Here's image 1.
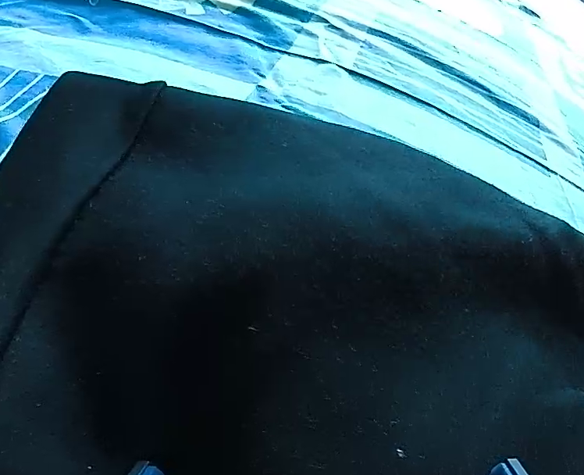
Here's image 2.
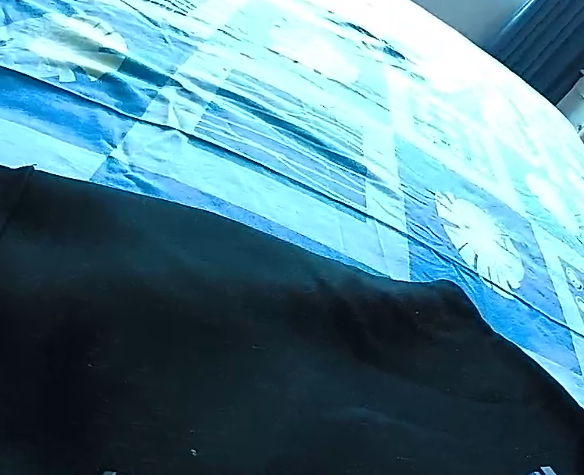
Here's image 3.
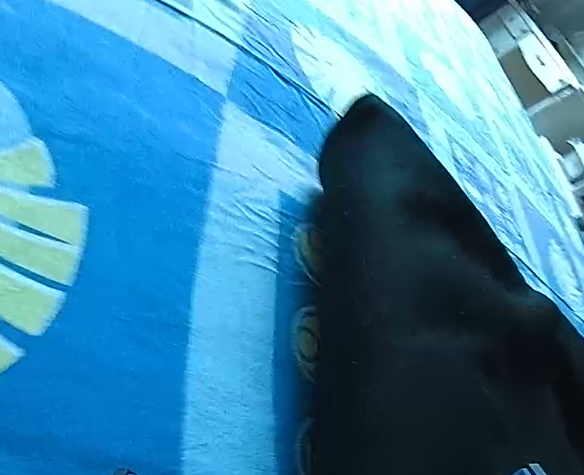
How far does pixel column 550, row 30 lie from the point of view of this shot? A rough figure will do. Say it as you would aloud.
One hundred four inches
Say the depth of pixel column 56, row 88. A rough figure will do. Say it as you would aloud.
Seven inches
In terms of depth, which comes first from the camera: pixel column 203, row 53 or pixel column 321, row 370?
Pixel column 321, row 370
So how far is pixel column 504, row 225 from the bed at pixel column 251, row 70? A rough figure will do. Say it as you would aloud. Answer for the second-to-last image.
Thirteen inches
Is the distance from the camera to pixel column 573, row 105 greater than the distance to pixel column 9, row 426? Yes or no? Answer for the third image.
Yes
